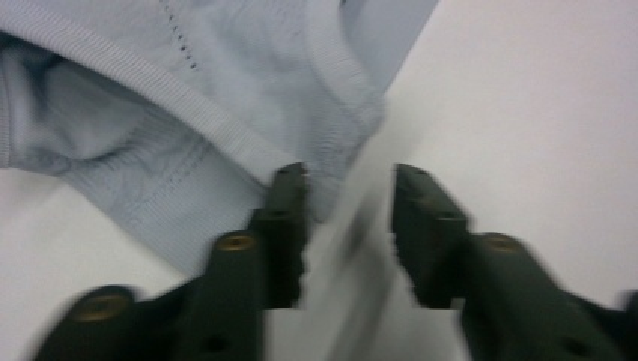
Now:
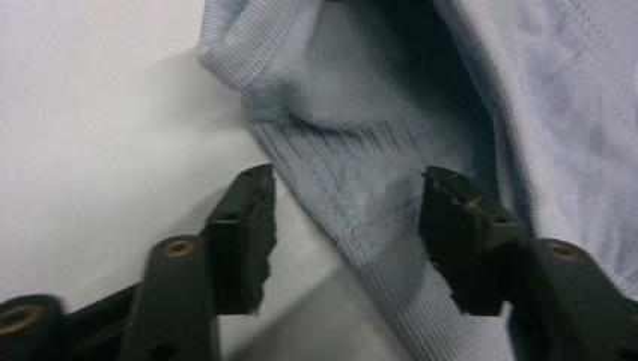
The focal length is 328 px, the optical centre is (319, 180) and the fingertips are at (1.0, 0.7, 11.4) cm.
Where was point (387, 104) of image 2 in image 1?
[132, 116]
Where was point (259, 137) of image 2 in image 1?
[73, 183]
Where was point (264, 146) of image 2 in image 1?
[80, 187]
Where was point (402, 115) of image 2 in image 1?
[146, 117]
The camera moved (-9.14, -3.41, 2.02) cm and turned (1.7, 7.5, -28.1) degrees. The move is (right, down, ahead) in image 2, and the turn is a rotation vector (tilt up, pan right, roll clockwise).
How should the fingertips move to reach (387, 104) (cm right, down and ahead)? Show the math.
Match in image 1: (132, 116)
Lens distortion: small
Corrected for the turn = (132, 116) rotated by (-1.7, -7.5, 28.1) degrees = (130, 24)
Parallax in x = 130 - 387 = -257 px
Pixels from centre = 130 - 319 = -189 px
Depth = (focal length * move right - pixels from centre * move ahead) / parallax = (328 * (-9.14) - (-189) * 2.02) / (-257) = (-2997.92 - (-381.78)) / (-257) = -2616.14 / (-257) = 10.2 cm
Right of the camera = (x - centre x) * depth / focal length = (387 - 319) * 10.2 / 328 = 2.1 cm
Down from the camera = (y - centre y) * depth / focal length = (104 - 180) * 10.2 / 328 = -2.4 cm
Offset = (right, down, depth) - fingertips = (2.1, -2.4, 10.2) - (1.0, 0.7, 11.4) = (1.1, -3.1, -1.2) cm
Between the fingers? no
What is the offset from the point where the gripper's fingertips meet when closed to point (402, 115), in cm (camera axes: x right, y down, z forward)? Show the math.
Match in image 1: (146, 117)
Lens distortion: small
Corrected for the turn = (146, 117) rotated by (-1.7, -7.5, 28.1) degrees = (143, 33)
Parallax in x = 143 - 402 = -259 px
Pixels from centre = 143 - 319 = -176 px
Depth = (focal length * move right - pixels from centre * move ahead) / parallax = (328 * (-9.14) - (-176) * 2.02) / (-259) = (-2997.92 - (-355.52)) / (-259) = -2642.4 / (-259) = 10.2 cm
Right of the camera = (x - centre x) * depth / focal length = (402 - 319) * 10.2 / 328 = 2.6 cm
Down from the camera = (y - centre y) * depth / focal length = (115 - 180) * 10.2 / 328 = -2.0 cm
Offset = (right, down, depth) - fingertips = (2.6, -2.0, 10.2) - (1.0, 0.7, 11.4) = (1.6, -2.7, -1.2) cm
Between the fingers? no
